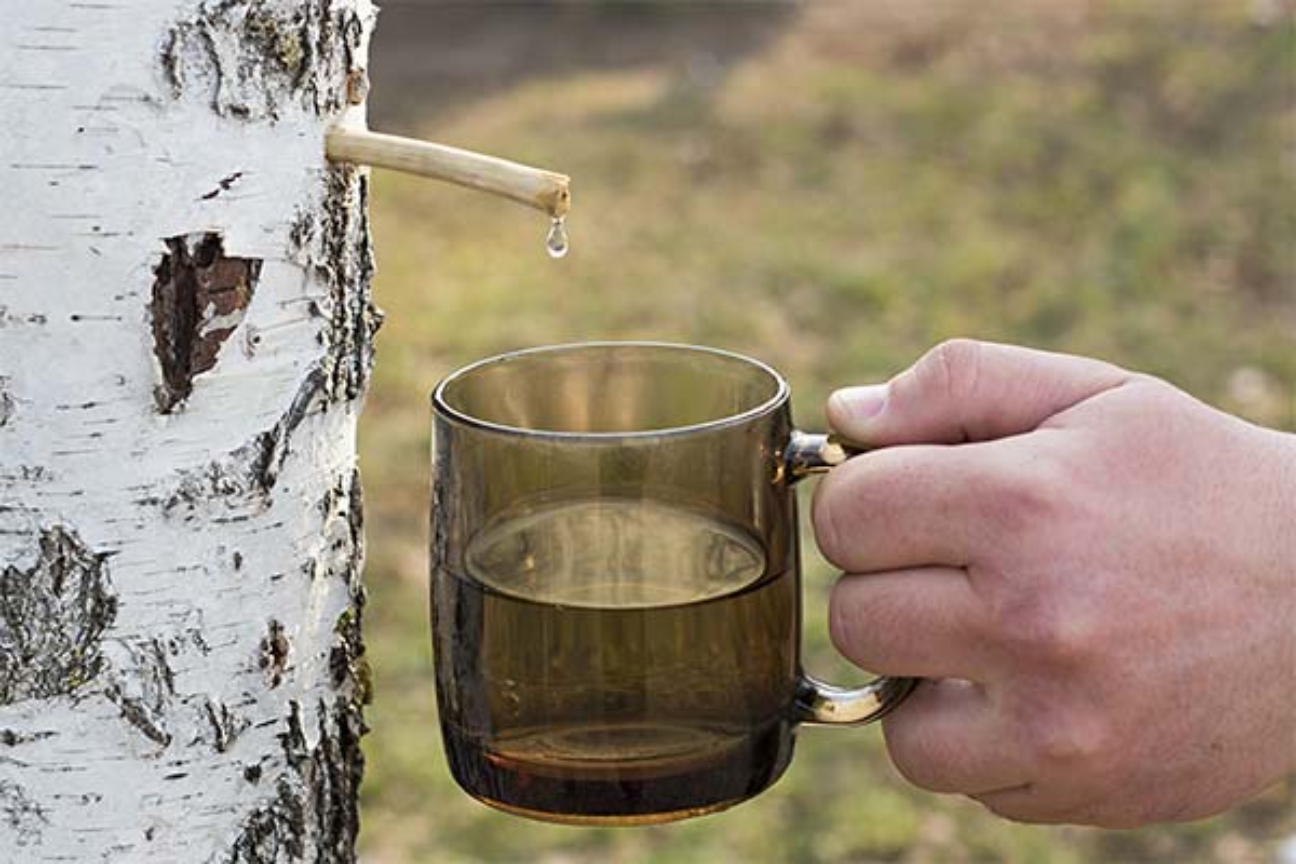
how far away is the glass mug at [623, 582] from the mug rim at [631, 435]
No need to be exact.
4 cm
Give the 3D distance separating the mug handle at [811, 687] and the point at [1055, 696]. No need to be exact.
6 cm
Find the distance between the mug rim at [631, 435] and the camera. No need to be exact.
60 cm
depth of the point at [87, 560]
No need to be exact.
59 cm
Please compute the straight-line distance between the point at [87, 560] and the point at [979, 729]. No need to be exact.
19 cm
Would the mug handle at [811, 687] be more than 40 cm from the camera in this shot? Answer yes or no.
yes
